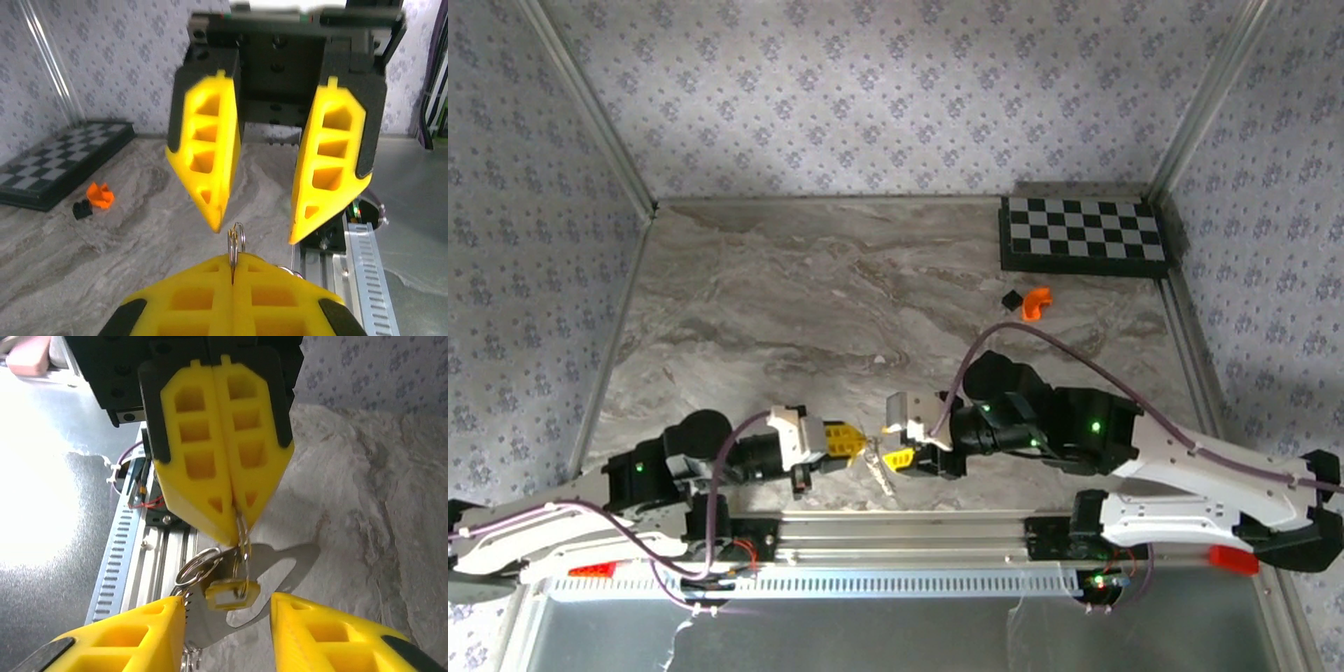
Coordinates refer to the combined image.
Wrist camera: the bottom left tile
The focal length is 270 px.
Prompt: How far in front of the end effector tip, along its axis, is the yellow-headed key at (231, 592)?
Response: 0.014 m

